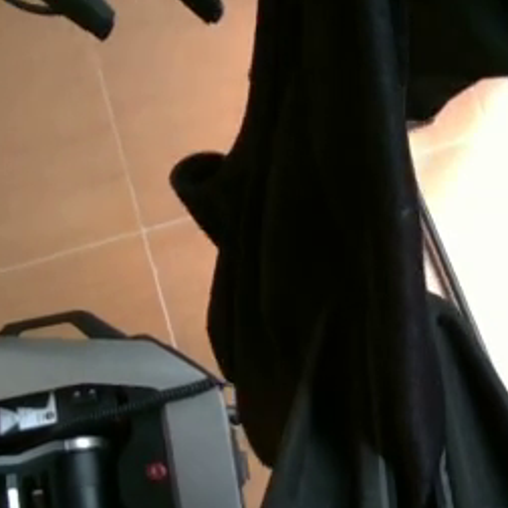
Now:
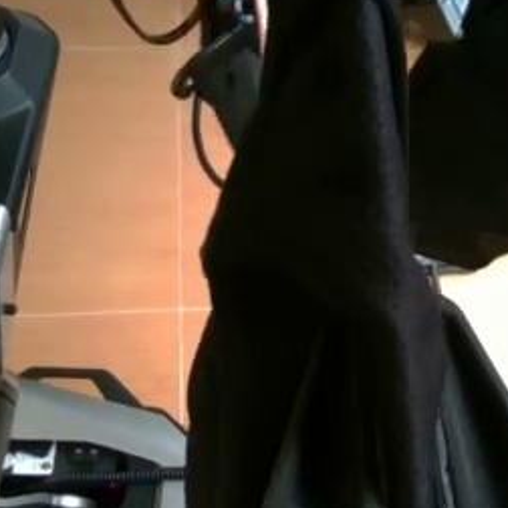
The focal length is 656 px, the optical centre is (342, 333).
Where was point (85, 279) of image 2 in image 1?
[38, 222]
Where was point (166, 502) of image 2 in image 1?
[172, 423]
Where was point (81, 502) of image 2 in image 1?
[93, 441]
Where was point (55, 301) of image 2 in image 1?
[14, 252]
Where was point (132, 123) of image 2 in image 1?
[38, 45]
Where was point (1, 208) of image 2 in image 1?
out of view
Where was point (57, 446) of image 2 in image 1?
[55, 394]
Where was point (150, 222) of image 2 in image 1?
[87, 148]
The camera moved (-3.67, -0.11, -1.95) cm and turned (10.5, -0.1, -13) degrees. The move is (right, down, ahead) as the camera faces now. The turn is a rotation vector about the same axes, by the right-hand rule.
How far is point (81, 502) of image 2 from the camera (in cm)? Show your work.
Match in image 1: (93, 441)
Lens distortion: small
Corrected for the turn = (93, 441) rotated by (-10.5, 0.1, 13) degrees = (52, 506)
Parallax in x = 52 − 81 = -29 px
Pixels from centre = 52 − 342 = -290 px
Depth = (focal length × move right − pixels from centre × move ahead) ÷ parallax = (656 × (-3.67) − (-290) × (-1.95)) ÷ (-29) = (-2407.52 − 565.5) ÷ (-29) = -2973.02 ÷ (-29) = 102.5 cm
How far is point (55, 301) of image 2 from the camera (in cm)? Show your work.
Match in image 1: (14, 252)
Lens distortion: small
Corrected for the turn = (14, 252) rotated by (-10.5, 0.1, 13) degrees = (33, 301)
Parallax in x = 33 − 55 = -22 px
Pixels from centre = 33 − 342 = -309 px
Depth = (focal length × move right − pixels from centre × move ahead) ÷ parallax = (656 × (-3.67) − (-309) × (-1.95)) ÷ (-22) = (-2407.52 − 602.55) ÷ (-22) = -3010.07 ÷ (-22) = 136.8 cm
